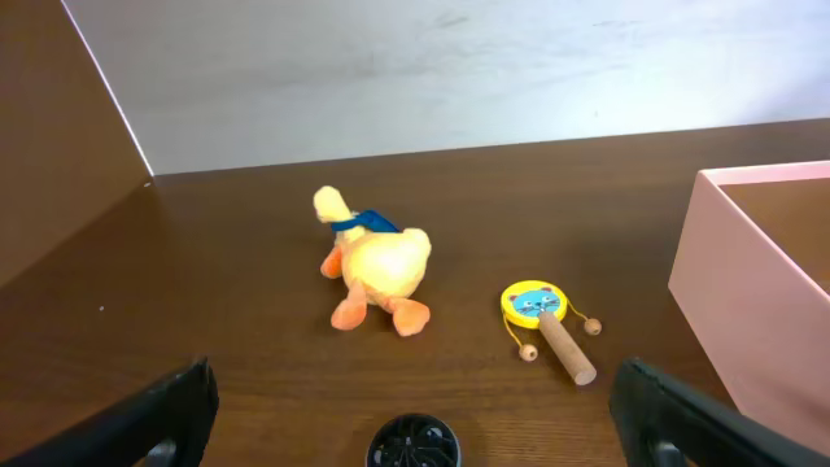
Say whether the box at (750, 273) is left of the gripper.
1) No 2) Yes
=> 1)
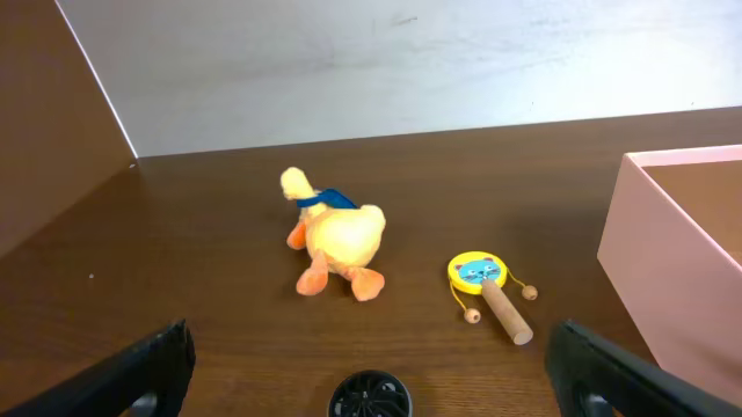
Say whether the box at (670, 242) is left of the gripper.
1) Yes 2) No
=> 2)
